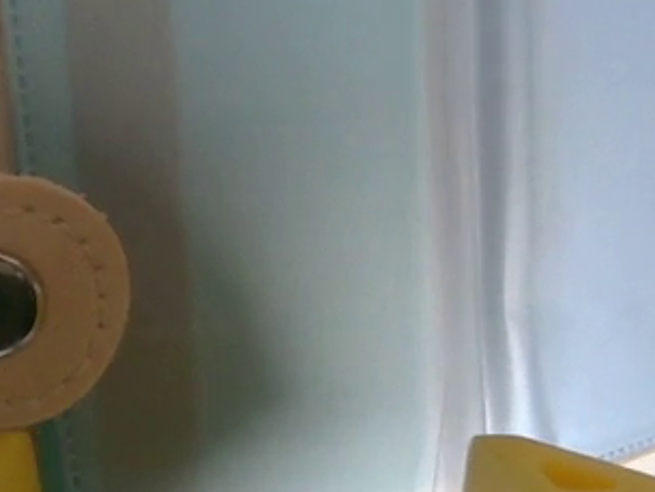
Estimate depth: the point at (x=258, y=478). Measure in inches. 4.4 inches.
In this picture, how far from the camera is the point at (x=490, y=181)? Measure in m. 0.122 meters.
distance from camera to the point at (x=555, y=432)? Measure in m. 0.136 meters.
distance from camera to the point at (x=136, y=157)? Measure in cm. 9.5 centimeters.
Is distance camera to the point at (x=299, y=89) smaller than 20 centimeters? Yep.
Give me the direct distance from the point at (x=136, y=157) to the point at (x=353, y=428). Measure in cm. 4.8 centimeters.
